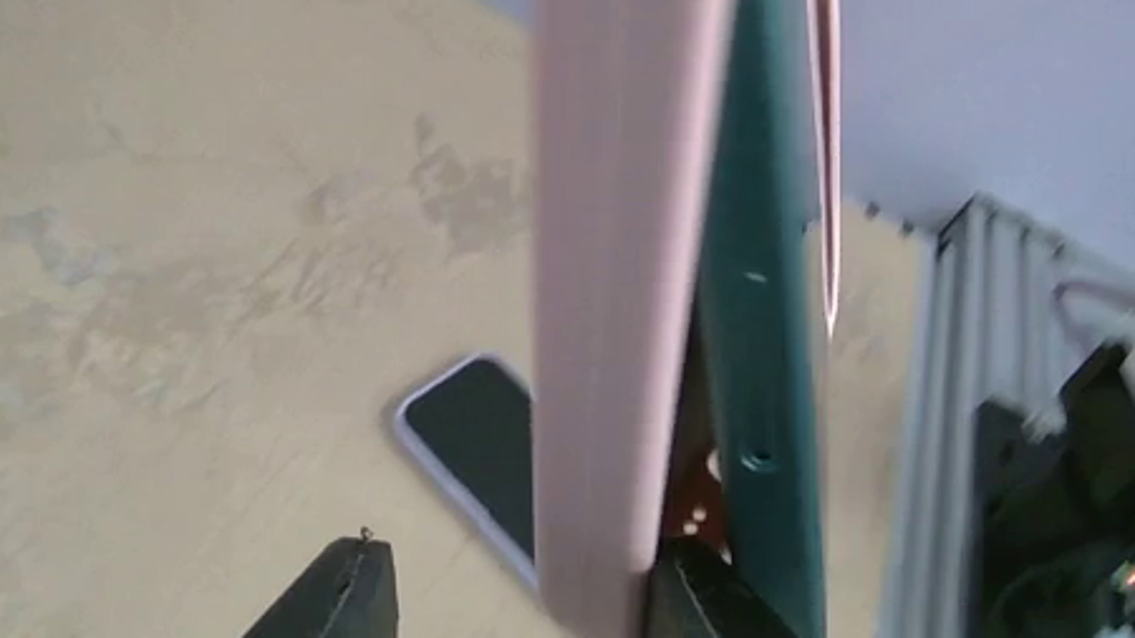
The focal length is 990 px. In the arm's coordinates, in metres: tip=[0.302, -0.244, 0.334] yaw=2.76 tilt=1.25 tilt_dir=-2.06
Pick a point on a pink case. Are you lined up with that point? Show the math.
Pink case: pixel (639, 142)
Going straight down, the gripper lands at: (516, 593)
Gap right in the picture ≈ -0.008 m (measured parallel to the ground, though from here the point appears right of the landing spot)
Gap up in the picture ≈ 0.004 m
Picture right, in the arm's axes = (cos(yaw), sin(yaw)) = (cos(2.76), sin(2.76)) = (-0.928, 0.372)
Picture up, in the arm's axes = (-sin(yaw), cos(yaw)) = (-0.372, -0.928)
Move = gap right × picture right + gap up × picture up = -0.008 × (-0.928, 0.372) + 0.004 × (-0.372, -0.928) = (0.006, -0.007) m
New position = tip + move = (0.302, -0.244) + (0.006, -0.007) = (0.308, -0.251) m
Distance to move = √(0.006² + (-0.007)²) = 0.009 m
Lined up (within 0.02 m)? 0.009 < 0.02, so yes
